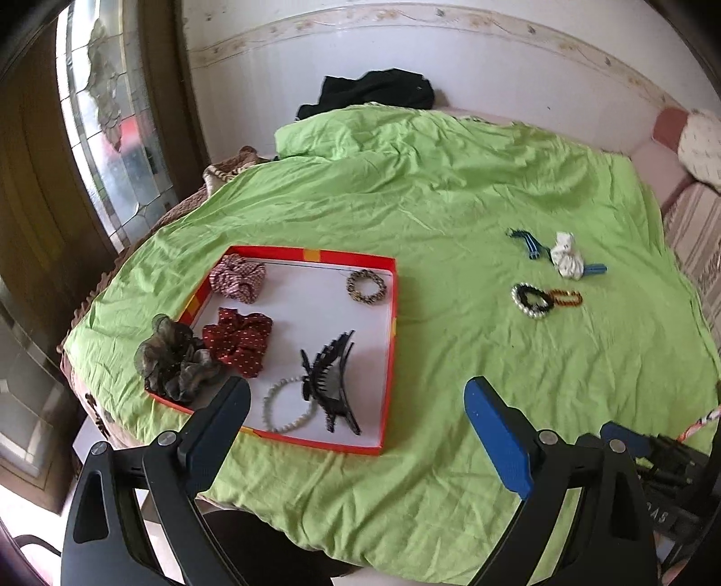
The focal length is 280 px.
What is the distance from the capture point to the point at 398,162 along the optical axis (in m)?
0.598

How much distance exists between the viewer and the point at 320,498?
7.66 inches

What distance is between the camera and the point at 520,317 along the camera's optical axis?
0.340 meters

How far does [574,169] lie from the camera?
48.1 centimetres

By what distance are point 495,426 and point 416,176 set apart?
2.068ft

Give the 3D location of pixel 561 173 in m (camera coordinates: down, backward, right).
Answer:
(-0.313, -0.491, 0.497)

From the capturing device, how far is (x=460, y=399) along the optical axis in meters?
0.262

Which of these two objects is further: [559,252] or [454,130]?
[454,130]

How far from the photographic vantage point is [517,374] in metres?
0.281

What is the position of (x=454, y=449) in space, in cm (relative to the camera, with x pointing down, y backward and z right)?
(14.1, -22.6, 9.1)

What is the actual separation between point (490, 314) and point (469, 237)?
0.594 feet

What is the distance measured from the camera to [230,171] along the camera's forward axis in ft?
2.305

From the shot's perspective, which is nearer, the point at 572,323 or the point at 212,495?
the point at 212,495

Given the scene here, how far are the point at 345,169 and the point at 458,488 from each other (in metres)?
0.617

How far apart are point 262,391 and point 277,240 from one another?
27.9 cm

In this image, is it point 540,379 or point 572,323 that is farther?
point 572,323

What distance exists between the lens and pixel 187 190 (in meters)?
0.965
